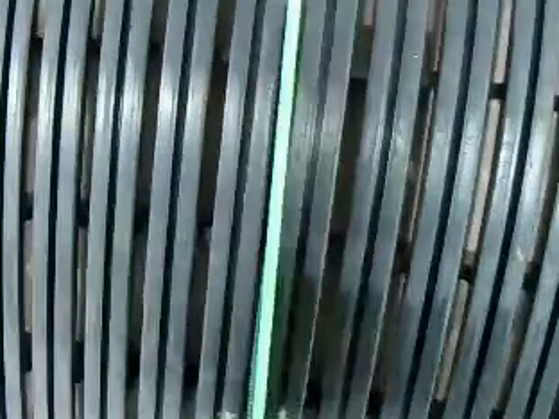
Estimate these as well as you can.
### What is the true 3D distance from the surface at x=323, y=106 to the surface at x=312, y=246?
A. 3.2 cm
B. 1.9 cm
A

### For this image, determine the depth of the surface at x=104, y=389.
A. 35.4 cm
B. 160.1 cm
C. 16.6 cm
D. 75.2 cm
C

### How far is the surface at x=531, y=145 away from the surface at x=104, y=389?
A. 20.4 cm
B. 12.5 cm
B

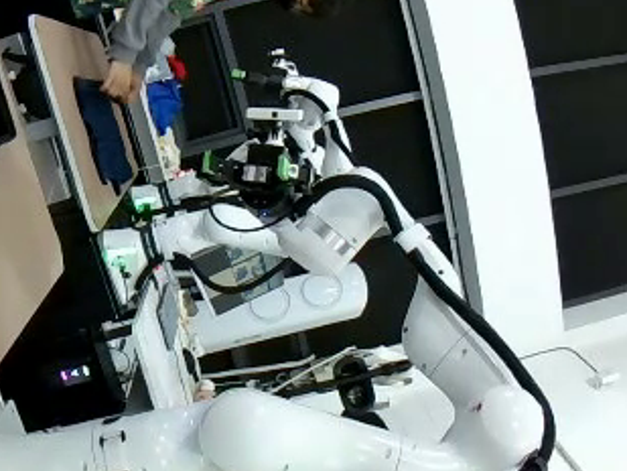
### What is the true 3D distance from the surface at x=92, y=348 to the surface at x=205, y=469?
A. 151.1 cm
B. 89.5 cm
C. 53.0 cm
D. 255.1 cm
A

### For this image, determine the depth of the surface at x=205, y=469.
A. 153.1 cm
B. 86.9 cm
B

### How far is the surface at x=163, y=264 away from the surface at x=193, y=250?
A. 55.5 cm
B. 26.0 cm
B

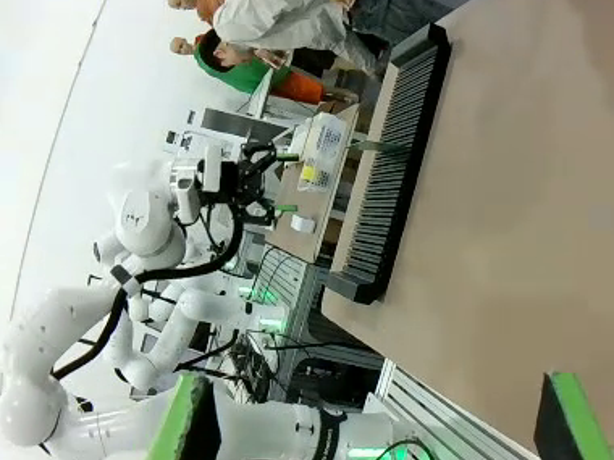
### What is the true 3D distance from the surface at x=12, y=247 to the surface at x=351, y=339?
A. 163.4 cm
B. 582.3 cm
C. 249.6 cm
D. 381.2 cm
D

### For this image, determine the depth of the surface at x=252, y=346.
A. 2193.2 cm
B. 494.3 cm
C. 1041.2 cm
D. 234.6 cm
D

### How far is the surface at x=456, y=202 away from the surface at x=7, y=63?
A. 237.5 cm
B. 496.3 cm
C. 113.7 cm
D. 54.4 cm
B

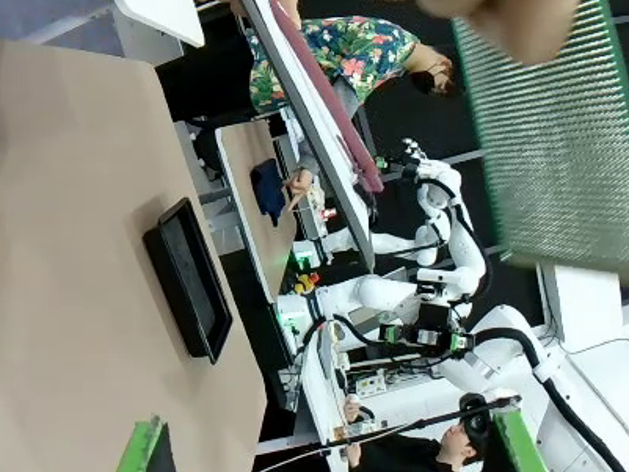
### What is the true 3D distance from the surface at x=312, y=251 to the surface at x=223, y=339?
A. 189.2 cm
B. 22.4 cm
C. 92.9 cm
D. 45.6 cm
A

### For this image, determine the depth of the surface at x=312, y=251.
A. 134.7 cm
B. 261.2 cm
B

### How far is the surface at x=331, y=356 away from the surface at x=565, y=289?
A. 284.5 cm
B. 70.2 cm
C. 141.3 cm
A

